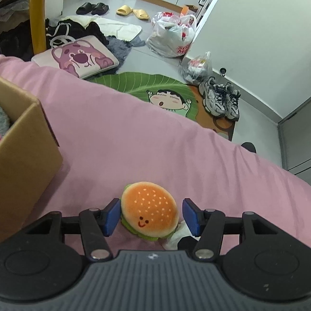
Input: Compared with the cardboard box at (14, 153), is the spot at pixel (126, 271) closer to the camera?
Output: yep
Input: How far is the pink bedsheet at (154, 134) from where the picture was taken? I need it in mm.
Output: 213 mm
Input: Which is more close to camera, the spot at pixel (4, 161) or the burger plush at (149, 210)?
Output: the spot at pixel (4, 161)
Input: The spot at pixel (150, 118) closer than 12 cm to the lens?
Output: nope
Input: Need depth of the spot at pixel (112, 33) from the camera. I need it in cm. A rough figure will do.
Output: 99 cm
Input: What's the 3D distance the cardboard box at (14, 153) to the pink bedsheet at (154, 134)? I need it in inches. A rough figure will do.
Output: 6 in
